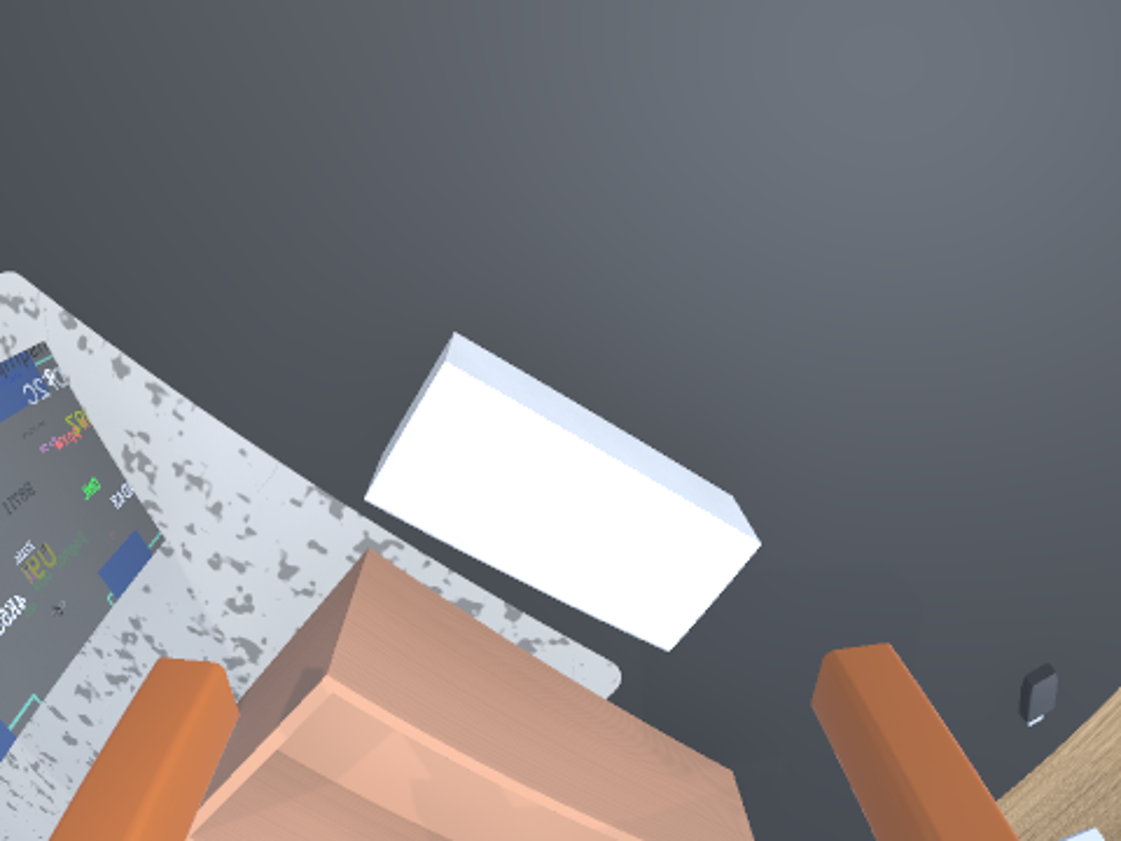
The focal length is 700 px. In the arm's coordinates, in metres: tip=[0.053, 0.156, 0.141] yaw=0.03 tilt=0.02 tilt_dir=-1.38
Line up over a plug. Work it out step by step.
Plug: at (1038, 694)
Where the gripper would land: (521, 552)
Gap right in the image ≈ 0.201 m
Gap up in the image ≈ -0.096 m
Image right, in the arm's axes = (cos(yaw), sin(yaw)) = (cos(0.03), sin(0.03)) = (1.000, 0.030)
Image up, in the arm's axes = (-sin(yaw), cos(yaw)) = (-0.030, 1.000)
Move = gap right * image right + gap up * image up = 0.201 * (1.000, 0.030) + (-0.096) * (-0.030, 1.000) = (0.204, -0.090) m
New position = tip + move = (0.053, 0.156) + (0.204, -0.090) = (0.257, 0.066) m
Distance to move = sqrt(0.204^2 + (-0.090)^2) = 0.223 m
Lined up to begin with (within 0.02 m)? 0.223 >= 0.02, so no
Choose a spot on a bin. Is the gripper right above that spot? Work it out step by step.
Bin: at (458, 716)
Where the gripper would land: (521, 552)
Gap right in the image ≈ -0.015 m
Gap up in the image ≈ -0.038 m
Image right, in the arm's axes = (cos(yaw), sin(yaw)) = (cos(0.03), sin(0.03)) = (1.000, 0.030)
Image up, in the arm's axes = (-sin(yaw), cos(yaw)) = (-0.030, 1.000)
Move = gap right * image right + gap up * image up = -0.015 * (1.000, 0.030) + (-0.038) * (-0.030, 1.000) = (-0.014, -0.038) m
New position = tip + move = (0.053, 0.156) + (-0.014, -0.038) = (0.039, 0.118) m
Distance to move = sqrt((-0.014)^2 + (-0.038)^2) = 0.040 m
Lined up (within 0.02 m)? 0.040 >= 0.02, so no
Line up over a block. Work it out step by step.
Block: at (559, 498)
Where the gripper would land: (521, 552)
Gap right in the image ≈ 0.008 m
Gap up in the image ≈ 0.013 m
Image right, in the arm's axes = (cos(yaw), sin(yaw)) = (cos(0.03), sin(0.03)) = (1.000, 0.030)
Image up, in the arm's axes = (-sin(yaw), cos(yaw)) = (-0.030, 1.000)
Move = gap right * image right + gap up * image up = 0.008 * (1.000, 0.030) + 0.013 * (-0.030, 1.000) = (0.008, 0.013) m
New position = tip + move = (0.053, 0.156) + (0.008, 0.013) = (0.061, 0.169) m
Distance to move = sqrt(0.008^2 + 0.013^2) = 0.015 m
Lined up to begin with (within 0.02 m)? 0.015 < 0.02, so yes
